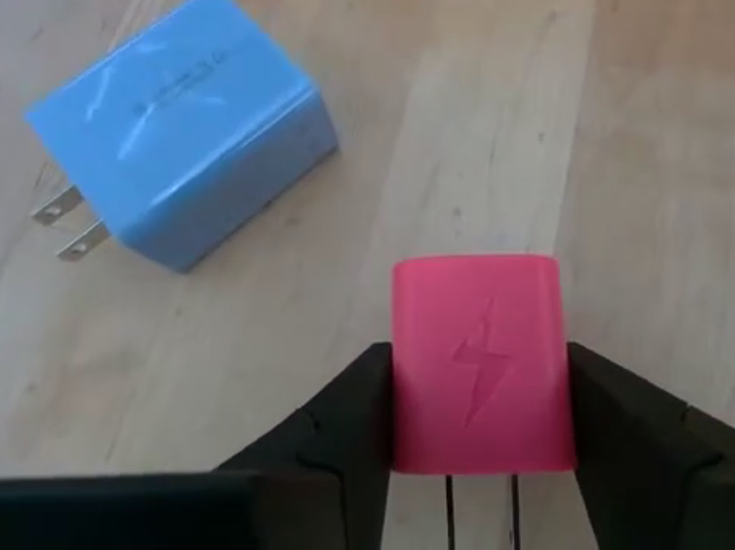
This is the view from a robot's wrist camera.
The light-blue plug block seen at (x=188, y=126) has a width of 5.4 cm.
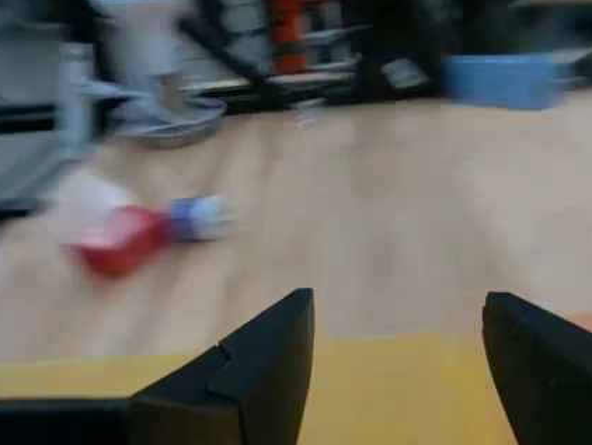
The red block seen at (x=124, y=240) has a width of 6.0 cm.
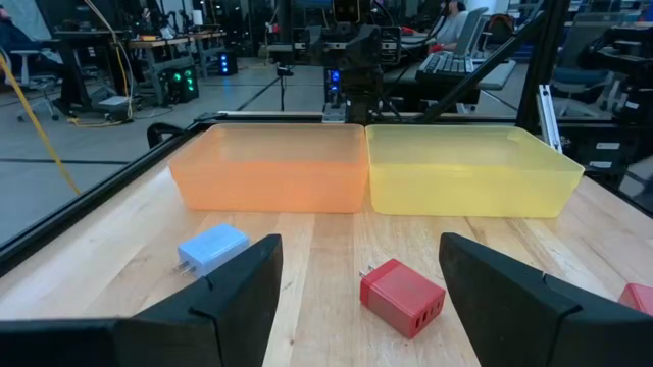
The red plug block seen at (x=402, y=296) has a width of 5.9 cm.
